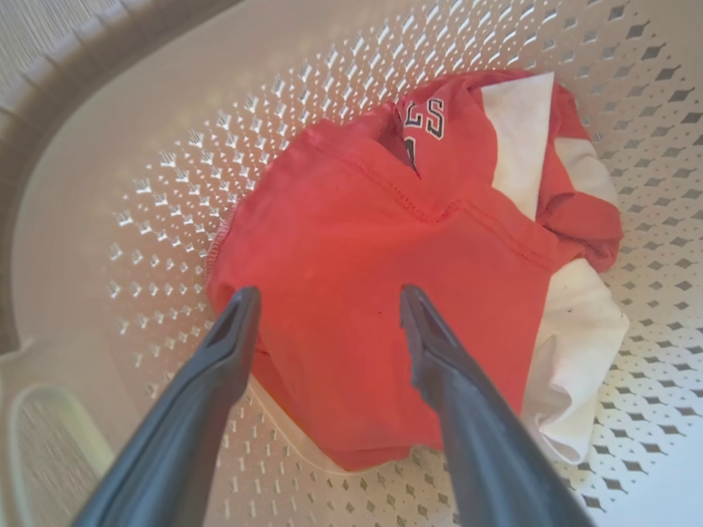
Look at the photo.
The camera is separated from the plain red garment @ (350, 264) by 6.1 inches.
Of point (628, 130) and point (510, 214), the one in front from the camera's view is point (510, 214).
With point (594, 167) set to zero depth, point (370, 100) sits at -1.1 inches.
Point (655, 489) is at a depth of 6.0 inches.
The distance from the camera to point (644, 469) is 6.4 inches.
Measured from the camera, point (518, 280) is 6.7 inches away.
